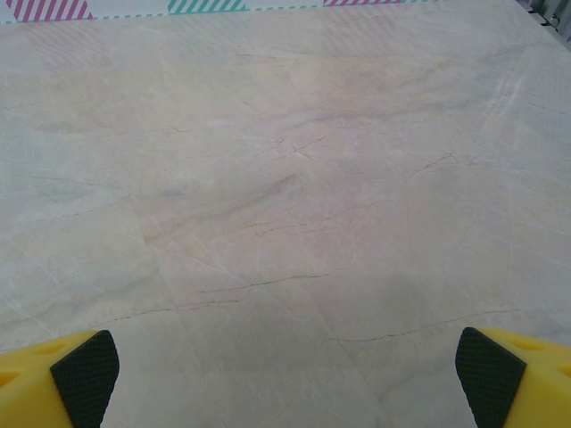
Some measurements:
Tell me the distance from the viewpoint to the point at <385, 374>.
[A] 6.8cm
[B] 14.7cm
[B] 14.7cm
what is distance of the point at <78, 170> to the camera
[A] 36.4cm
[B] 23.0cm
[B] 23.0cm
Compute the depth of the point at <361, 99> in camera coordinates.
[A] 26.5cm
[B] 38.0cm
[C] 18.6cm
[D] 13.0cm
[A] 26.5cm
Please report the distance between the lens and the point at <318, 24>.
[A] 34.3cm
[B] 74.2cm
[A] 34.3cm
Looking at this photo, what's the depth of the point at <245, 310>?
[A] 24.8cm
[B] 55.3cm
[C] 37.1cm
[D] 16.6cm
[D] 16.6cm
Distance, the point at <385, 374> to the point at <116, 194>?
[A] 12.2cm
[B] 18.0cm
[B] 18.0cm
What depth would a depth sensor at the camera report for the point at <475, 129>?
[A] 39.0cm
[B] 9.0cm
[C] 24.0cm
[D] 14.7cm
[C] 24.0cm
